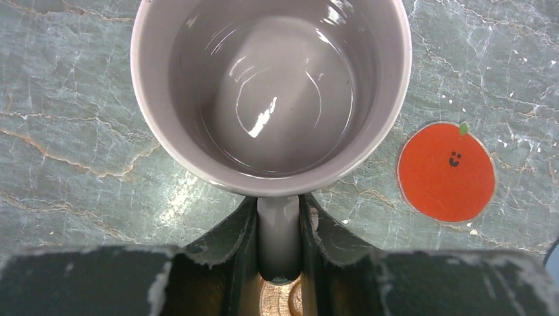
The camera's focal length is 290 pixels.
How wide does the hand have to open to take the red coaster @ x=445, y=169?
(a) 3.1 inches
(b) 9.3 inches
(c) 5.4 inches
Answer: (a) 3.1 inches
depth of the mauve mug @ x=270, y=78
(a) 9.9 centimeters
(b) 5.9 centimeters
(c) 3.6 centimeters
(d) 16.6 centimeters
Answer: (d) 16.6 centimeters
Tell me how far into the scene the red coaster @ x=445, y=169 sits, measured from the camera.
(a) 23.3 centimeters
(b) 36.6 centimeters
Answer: (a) 23.3 centimeters
